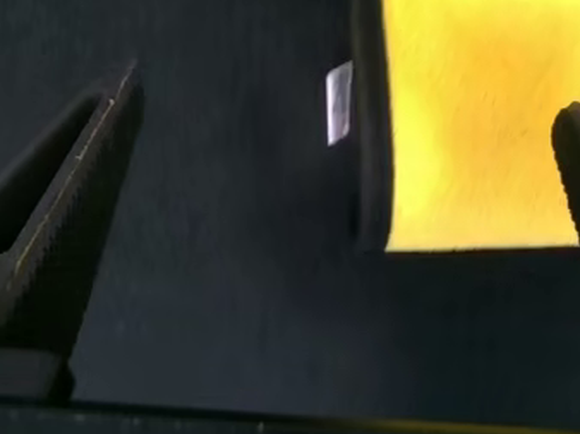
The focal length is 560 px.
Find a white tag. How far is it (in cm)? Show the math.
Location: (337, 83)
Edge pixels: (339, 66), (339, 139)
Size in pixels = 139 - 66 = 73 px
Real size ≈ 2.5 cm
Depth = focal length × real size / size in pixels = 560 × 2.5 / 73 = 19.2 cm
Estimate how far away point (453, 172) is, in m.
0.164
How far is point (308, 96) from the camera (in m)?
0.192
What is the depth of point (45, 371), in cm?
6.0
